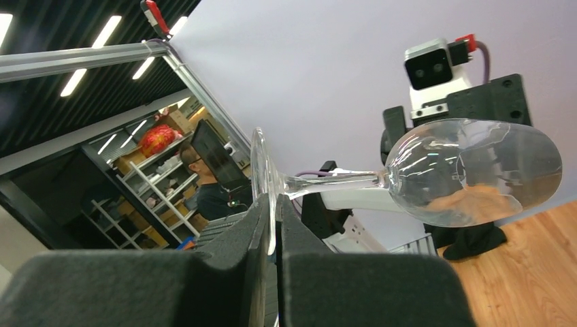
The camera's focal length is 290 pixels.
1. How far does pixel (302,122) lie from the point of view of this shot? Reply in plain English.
The camera is separated from pixel (302,122) by 83.4 centimeters.
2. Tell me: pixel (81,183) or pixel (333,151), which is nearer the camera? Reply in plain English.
In the comparison between pixel (81,183) and pixel (333,151), the closer to the camera is pixel (333,151).
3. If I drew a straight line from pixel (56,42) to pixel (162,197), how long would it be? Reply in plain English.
As the crow flies, pixel (56,42) to pixel (162,197) is 227.5 centimeters.
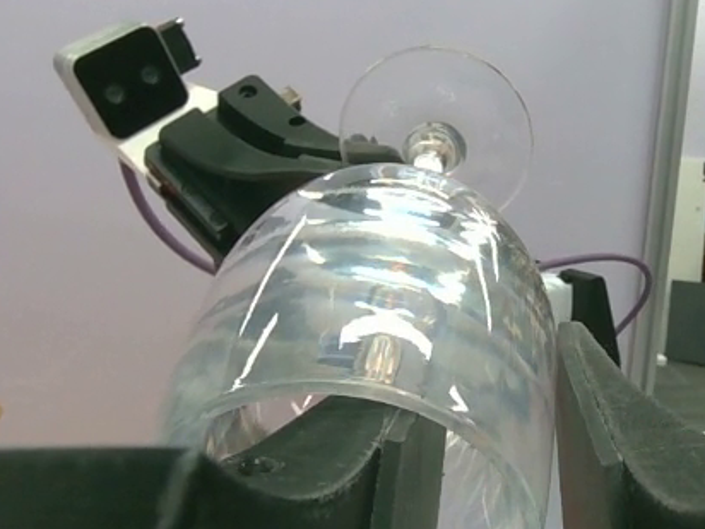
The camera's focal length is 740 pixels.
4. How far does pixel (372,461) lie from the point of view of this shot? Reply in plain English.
The camera is separated from pixel (372,461) by 7.7 centimeters.
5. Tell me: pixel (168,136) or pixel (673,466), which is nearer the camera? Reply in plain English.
In the comparison between pixel (168,136) and pixel (673,466), the closer to the camera is pixel (673,466).
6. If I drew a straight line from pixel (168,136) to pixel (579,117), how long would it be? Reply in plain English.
As the crow flies, pixel (168,136) to pixel (579,117) is 60.9 centimeters.
